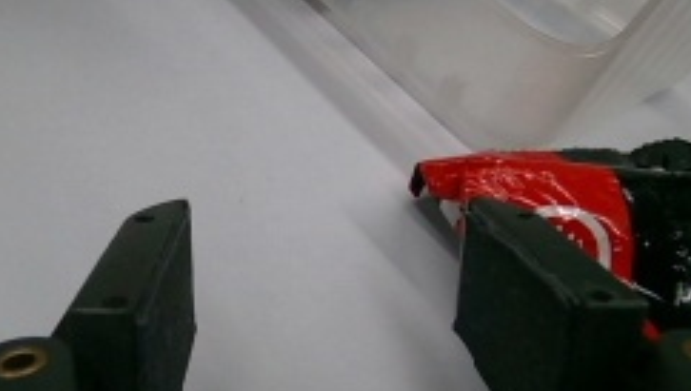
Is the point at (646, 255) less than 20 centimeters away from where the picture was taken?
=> Yes
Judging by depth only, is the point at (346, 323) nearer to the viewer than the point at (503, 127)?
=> Yes
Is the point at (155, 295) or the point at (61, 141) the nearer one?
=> The point at (155, 295)
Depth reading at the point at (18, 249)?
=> 15.6 centimeters
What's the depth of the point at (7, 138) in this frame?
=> 17.9 centimeters
